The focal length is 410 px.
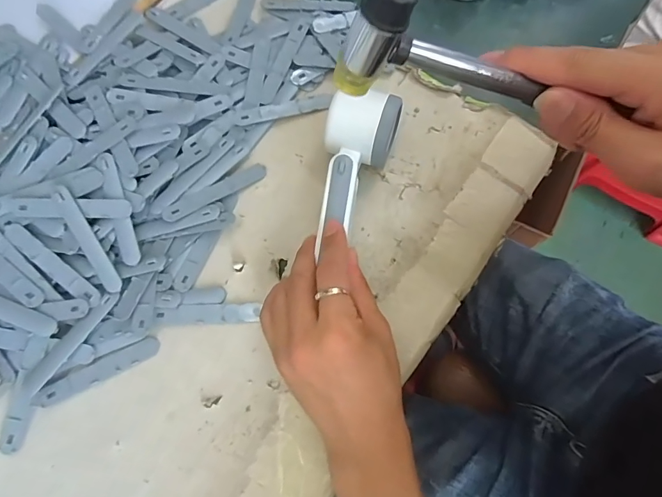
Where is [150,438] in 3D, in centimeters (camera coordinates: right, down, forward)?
(-13.6, 14.3, 30.8)

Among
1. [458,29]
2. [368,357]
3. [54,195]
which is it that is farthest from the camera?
[458,29]

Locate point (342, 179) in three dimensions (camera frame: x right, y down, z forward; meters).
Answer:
(0.009, -0.053, 0.315)

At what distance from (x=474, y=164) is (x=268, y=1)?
26.1 centimetres

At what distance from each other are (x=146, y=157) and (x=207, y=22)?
163mm

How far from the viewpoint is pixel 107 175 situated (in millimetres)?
333

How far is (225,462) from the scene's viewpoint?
0.30 m

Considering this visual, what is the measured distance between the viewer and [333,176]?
0.32 m

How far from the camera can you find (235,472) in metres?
0.30

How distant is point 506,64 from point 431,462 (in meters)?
0.39

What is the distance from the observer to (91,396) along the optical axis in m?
0.31

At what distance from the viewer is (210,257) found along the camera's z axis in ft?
1.13

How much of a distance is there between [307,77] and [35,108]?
0.24m

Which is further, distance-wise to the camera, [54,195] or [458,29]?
[458,29]

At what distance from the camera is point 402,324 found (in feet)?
1.07

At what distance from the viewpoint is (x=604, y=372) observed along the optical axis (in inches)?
16.80

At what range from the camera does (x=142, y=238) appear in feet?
1.12

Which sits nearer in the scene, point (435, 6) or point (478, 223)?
point (478, 223)

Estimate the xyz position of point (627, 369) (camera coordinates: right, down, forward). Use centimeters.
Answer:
(31.0, 12.7, 42.7)

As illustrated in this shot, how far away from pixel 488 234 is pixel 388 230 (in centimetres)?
8.5

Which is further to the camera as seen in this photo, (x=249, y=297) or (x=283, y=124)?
(x=283, y=124)

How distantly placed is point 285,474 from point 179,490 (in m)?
0.08

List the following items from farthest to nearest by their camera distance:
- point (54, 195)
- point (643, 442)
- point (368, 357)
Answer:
1. point (643, 442)
2. point (54, 195)
3. point (368, 357)
